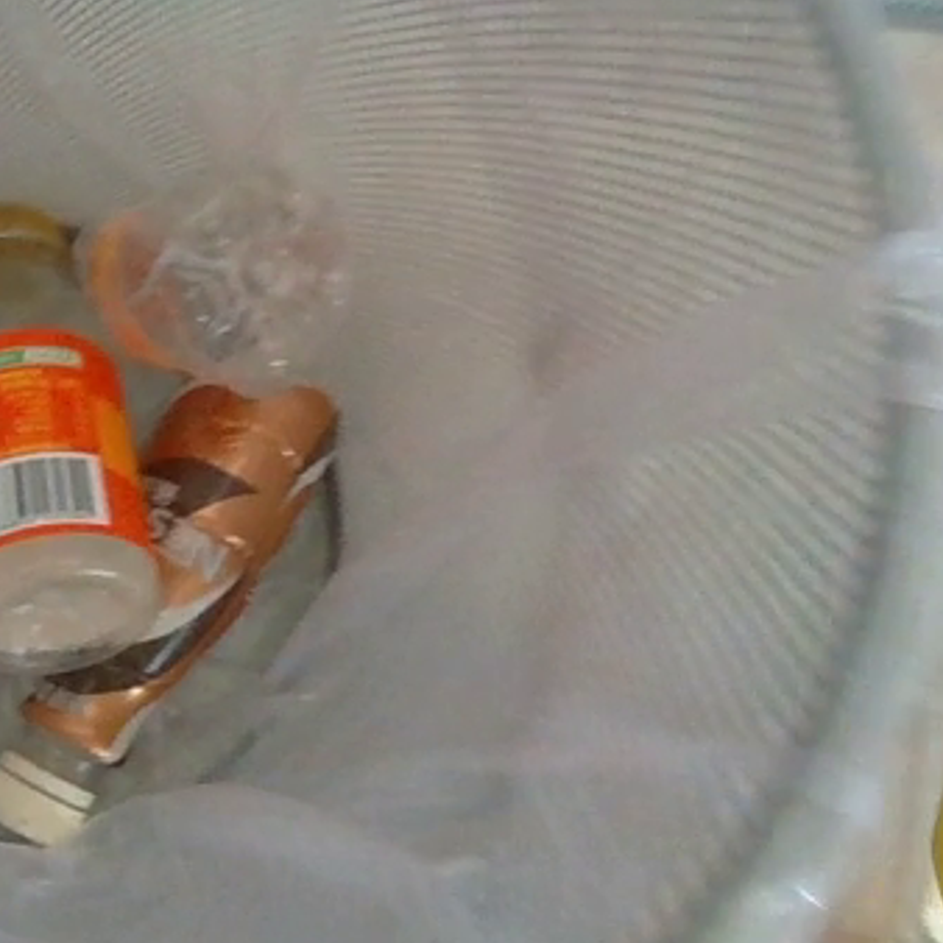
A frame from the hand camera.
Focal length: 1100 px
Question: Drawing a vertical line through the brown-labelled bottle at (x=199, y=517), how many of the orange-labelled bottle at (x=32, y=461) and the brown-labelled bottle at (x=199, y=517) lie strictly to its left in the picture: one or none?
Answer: one

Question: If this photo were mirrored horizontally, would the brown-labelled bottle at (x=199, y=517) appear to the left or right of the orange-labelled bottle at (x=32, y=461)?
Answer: left

